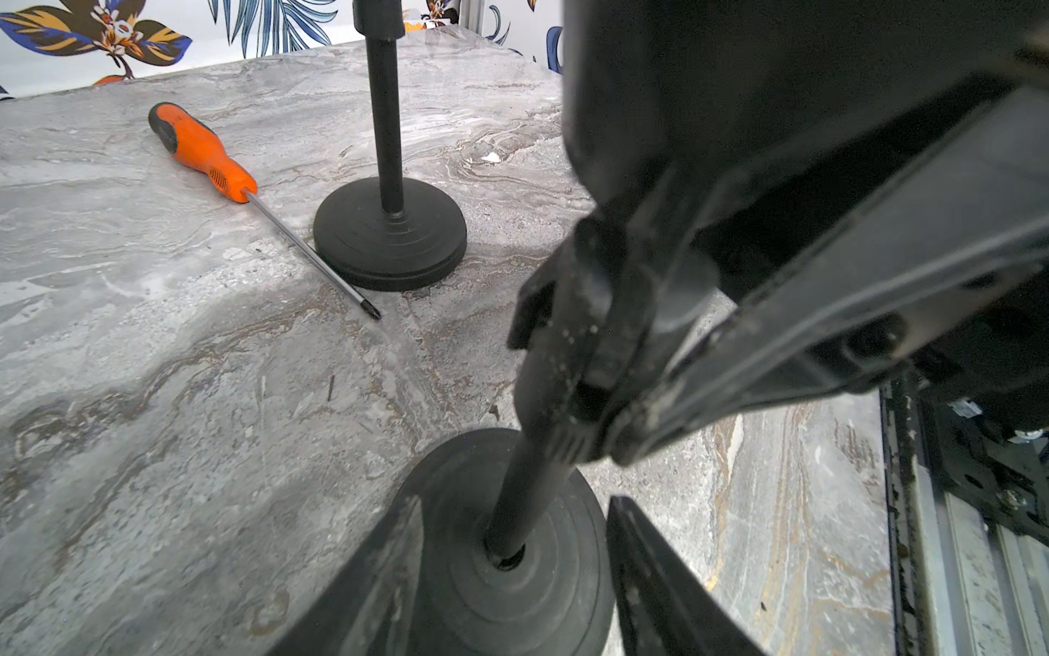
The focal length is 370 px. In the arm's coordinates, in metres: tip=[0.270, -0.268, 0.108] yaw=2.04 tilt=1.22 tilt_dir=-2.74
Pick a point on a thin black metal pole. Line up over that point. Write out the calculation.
Thin black metal pole: at (380, 48)
Where the gripper would land: (482, 575)
Offset right in the image ≈ -0.078 m
Offset up in the image ≈ 0.199 m
Image right, in the arm's axes = (cos(yaw), sin(yaw)) = (cos(2.04), sin(2.04)) = (-0.452, 0.892)
Image up, in the arm's axes = (-sin(yaw), cos(yaw)) = (-0.892, -0.452)
Move = offset right × image right + offset up × image up = -0.078 × (-0.452, 0.892) + 0.199 × (-0.892, -0.452) = (-0.142, -0.160) m
Goal = tip + move = (0.270, -0.268) + (-0.142, -0.160) = (0.128, -0.428) m
Distance to move = √((-0.142)² + (-0.160)²) = 0.214 m
Lined up before moving (within 0.02 m)? 0.214 ≥ 0.02, so no
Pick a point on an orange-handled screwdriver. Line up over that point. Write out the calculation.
Orange-handled screwdriver: at (191, 142)
Where the gripper would land: (482, 575)
Offset right in the image ≈ -0.234 m
Offset up in the image ≈ 0.244 m
Image right, in the arm's axes = (cos(yaw), sin(yaw)) = (cos(2.04), sin(2.04)) = (-0.452, 0.892)
Image up, in the arm's axes = (-sin(yaw), cos(yaw)) = (-0.892, -0.452)
Move = offset right × image right + offset up × image up = -0.234 × (-0.452, 0.892) + 0.244 × (-0.892, -0.452) = (-0.112, -0.319) m
Goal = tip + move = (0.270, -0.268) + (-0.112, -0.319) = (0.158, -0.587) m
Distance to move = √((-0.112)² + (-0.319)²) = 0.338 m
Lined up before moving (within 0.02 m)? 0.338 ≥ 0.02, so no
